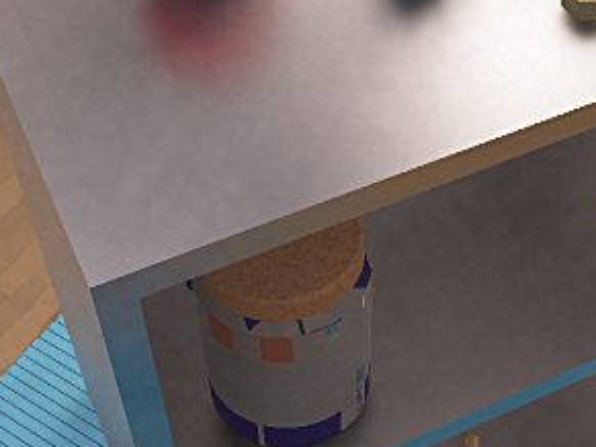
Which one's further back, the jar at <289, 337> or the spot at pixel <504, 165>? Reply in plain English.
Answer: The spot at pixel <504, 165> is further.
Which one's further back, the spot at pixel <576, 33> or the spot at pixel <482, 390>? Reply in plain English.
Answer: The spot at pixel <482, 390> is further.
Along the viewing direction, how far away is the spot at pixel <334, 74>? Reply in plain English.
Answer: Roughly 45.1 centimetres.
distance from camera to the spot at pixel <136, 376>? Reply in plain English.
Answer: Somewhere near 43.7 centimetres.
